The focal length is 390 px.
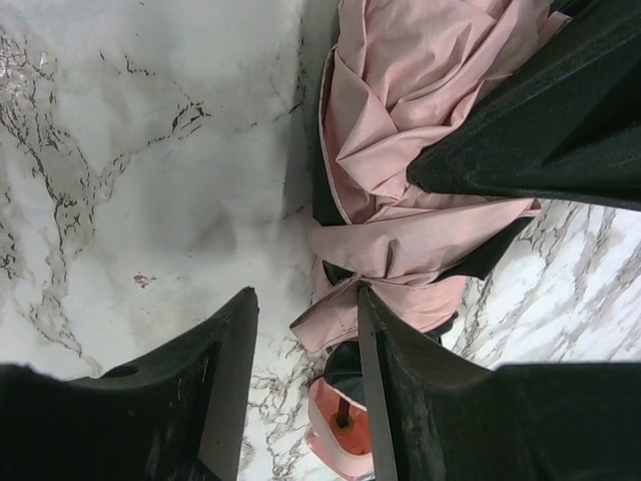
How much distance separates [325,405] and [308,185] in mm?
142

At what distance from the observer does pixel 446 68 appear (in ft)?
0.309

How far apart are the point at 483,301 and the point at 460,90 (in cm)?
19.3

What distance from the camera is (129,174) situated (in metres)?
0.130

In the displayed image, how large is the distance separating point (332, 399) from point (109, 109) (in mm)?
192

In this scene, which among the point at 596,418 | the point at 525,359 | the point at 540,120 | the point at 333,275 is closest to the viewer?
the point at 596,418

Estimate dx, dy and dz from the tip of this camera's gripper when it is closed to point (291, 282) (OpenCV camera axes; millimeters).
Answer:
(-9, -1, 37)

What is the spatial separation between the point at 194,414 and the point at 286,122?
0.100 meters

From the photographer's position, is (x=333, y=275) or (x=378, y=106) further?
(x=333, y=275)

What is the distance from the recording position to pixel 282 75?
129 mm

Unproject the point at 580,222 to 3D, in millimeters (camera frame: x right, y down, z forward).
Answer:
(162, -12, 246)

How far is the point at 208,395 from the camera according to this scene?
81 millimetres

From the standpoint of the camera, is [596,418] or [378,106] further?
[378,106]

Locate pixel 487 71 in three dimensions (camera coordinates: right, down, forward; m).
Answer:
(0.041, -0.043, 0.097)

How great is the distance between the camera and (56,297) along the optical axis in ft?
0.482

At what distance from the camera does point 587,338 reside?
1.209 ft

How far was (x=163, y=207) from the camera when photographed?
141 millimetres

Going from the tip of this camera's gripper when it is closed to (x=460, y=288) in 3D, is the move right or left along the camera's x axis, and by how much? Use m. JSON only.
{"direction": "right", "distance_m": 0.056}

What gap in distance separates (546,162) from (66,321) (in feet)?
0.581

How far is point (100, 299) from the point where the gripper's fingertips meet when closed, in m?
0.082

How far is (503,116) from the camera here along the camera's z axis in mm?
98

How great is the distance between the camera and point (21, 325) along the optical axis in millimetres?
149

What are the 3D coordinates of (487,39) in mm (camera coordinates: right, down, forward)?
(38, -47, 90)

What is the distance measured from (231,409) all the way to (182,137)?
0.085 meters

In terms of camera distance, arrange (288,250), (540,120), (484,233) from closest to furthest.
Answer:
1. (540,120)
2. (484,233)
3. (288,250)

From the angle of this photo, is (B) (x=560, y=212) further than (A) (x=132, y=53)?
Yes

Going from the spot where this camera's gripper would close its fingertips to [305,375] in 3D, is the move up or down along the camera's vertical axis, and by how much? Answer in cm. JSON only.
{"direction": "down", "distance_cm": 6.0}
